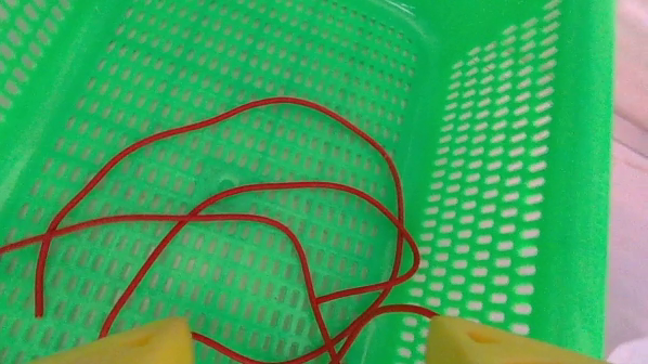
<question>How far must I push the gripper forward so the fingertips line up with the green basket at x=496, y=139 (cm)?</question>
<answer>11.9</answer>
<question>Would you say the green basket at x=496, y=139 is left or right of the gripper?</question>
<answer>right</answer>
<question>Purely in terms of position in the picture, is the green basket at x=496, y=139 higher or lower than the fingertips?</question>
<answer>higher</answer>
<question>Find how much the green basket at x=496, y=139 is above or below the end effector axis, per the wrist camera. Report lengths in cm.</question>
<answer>0.4 up</answer>
